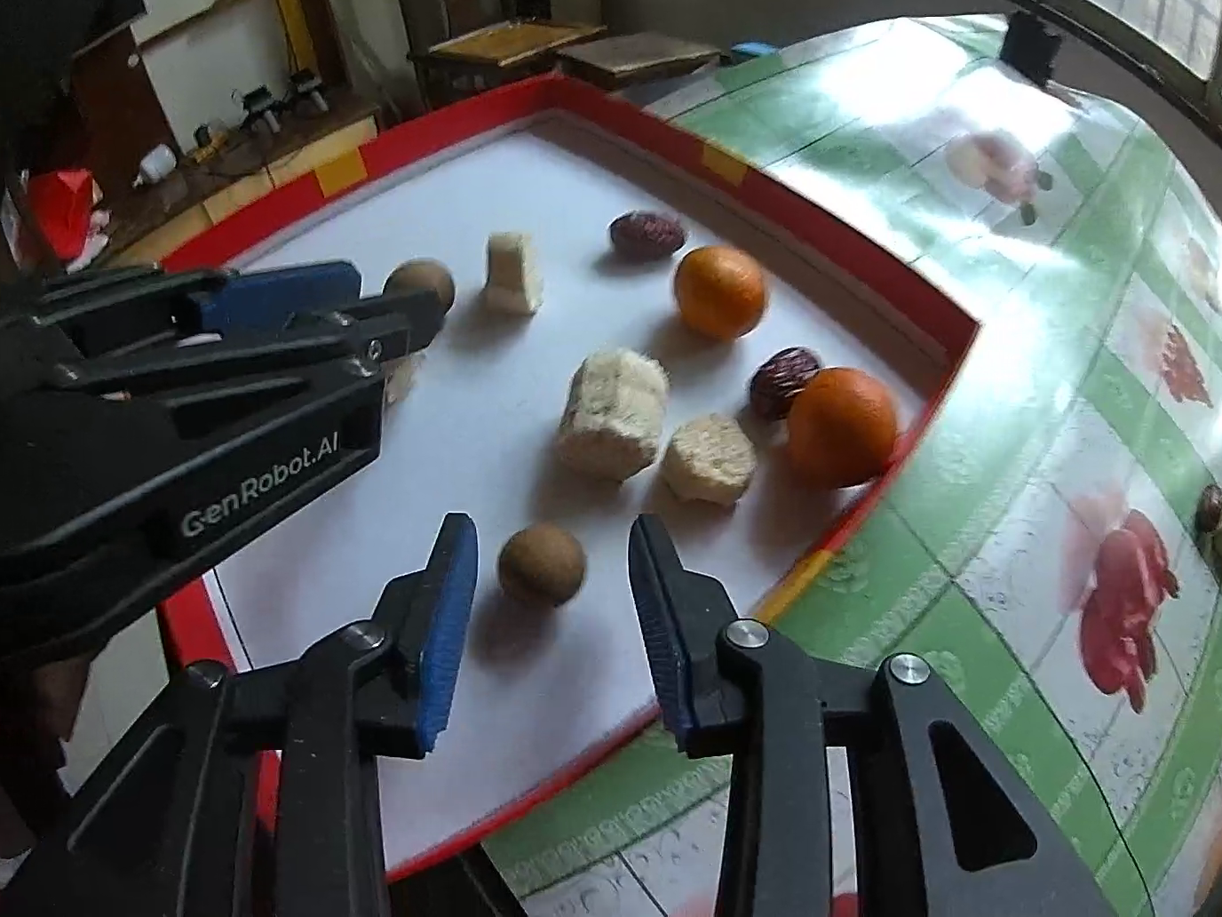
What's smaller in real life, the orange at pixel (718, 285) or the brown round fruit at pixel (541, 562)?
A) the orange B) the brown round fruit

B) the brown round fruit

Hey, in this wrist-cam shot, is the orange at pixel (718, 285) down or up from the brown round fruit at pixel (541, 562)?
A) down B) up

B) up

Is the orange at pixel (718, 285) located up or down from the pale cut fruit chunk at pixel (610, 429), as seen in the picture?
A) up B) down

A) up

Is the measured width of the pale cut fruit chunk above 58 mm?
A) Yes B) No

B) No

